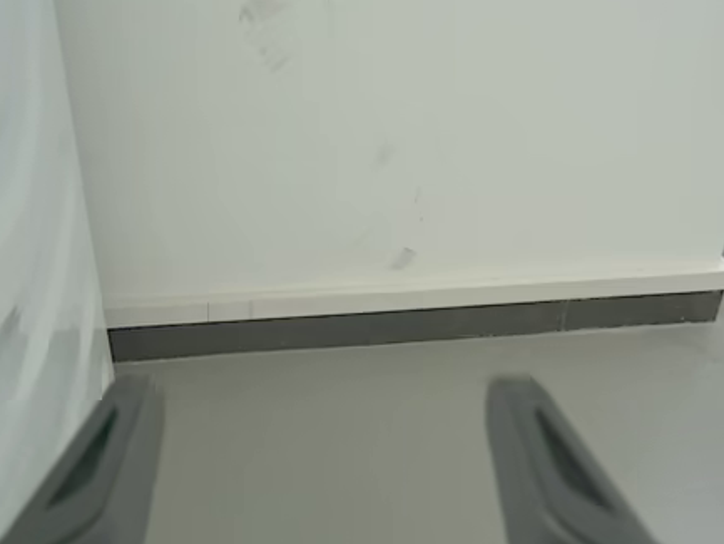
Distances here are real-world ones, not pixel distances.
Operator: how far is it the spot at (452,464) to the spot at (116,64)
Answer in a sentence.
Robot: That's roughly 48.6 centimetres.
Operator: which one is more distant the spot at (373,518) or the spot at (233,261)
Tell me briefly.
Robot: the spot at (233,261)
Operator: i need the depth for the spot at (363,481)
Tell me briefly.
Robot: Estimated at 75.5 centimetres.
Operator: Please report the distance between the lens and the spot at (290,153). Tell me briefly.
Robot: About 82.8 centimetres.
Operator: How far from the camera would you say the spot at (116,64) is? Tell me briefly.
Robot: Depth: 76.8 centimetres.
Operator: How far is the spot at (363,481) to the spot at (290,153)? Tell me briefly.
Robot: Estimated: 32.7 centimetres.
